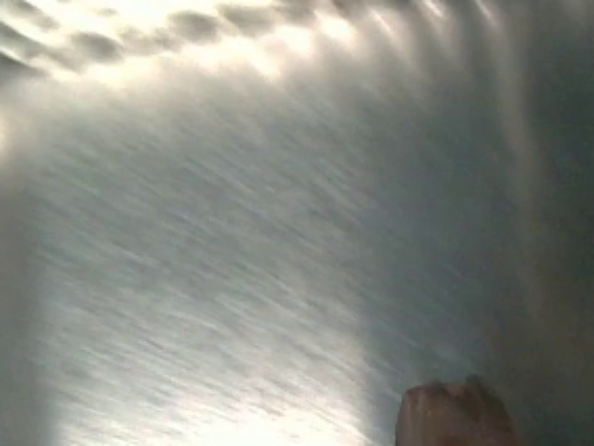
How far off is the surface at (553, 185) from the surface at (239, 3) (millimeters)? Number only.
55
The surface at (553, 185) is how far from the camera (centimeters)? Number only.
12.2
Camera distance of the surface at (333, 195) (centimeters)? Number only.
13.3
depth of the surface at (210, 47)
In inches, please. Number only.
5.5
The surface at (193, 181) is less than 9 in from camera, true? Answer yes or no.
Yes.
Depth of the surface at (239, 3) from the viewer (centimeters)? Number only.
12.7
